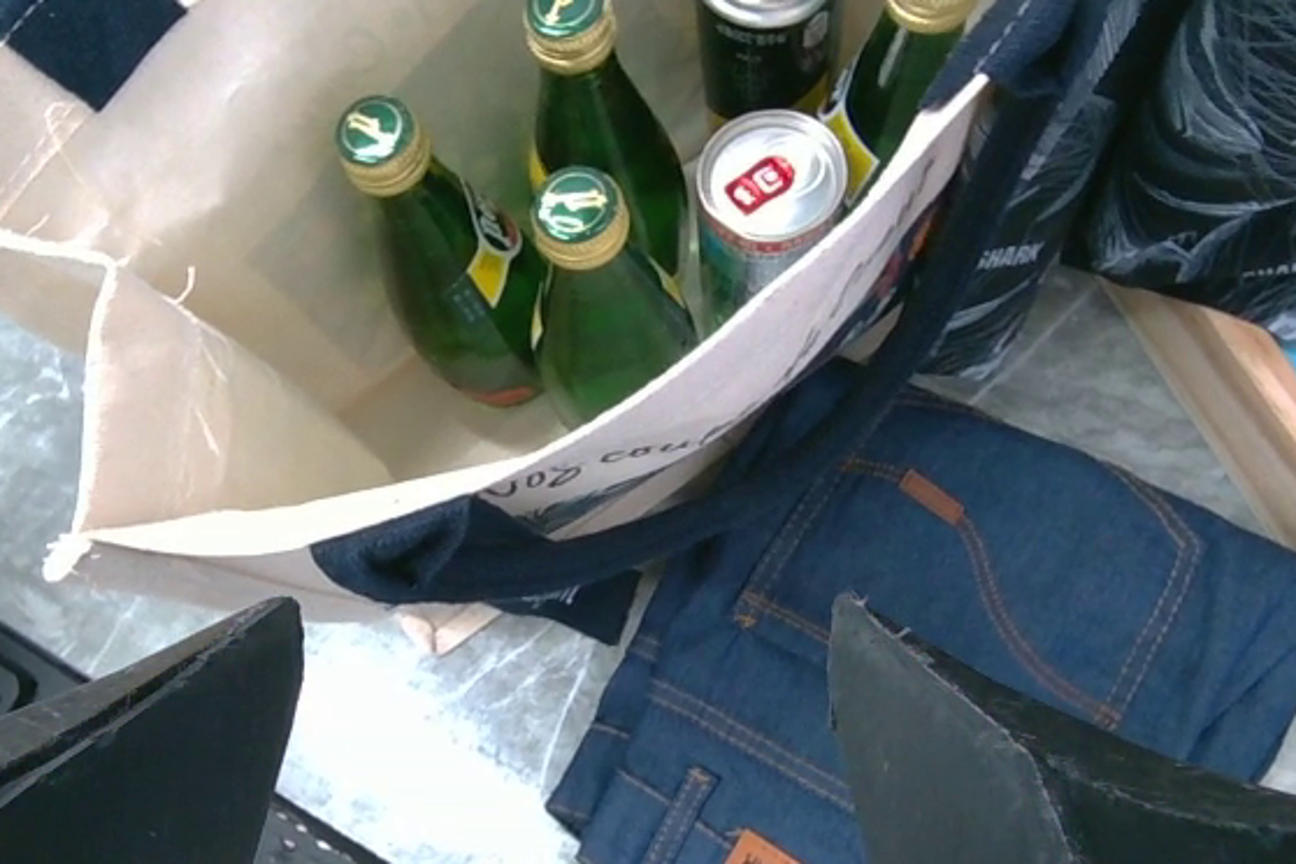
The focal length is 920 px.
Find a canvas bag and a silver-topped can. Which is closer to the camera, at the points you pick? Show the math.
Canvas bag: pixel (133, 184), depth ≈ 26.7 cm
Silver-topped can: pixel (767, 10), depth ≈ 31.9 cm
Comparison: 26.7 < 31.9
Closer: canvas bag
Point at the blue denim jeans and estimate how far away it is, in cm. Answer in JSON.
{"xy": [1092, 591], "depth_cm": 37.3}
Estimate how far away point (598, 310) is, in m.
0.309
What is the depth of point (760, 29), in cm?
32.5
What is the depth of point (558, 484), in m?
0.237
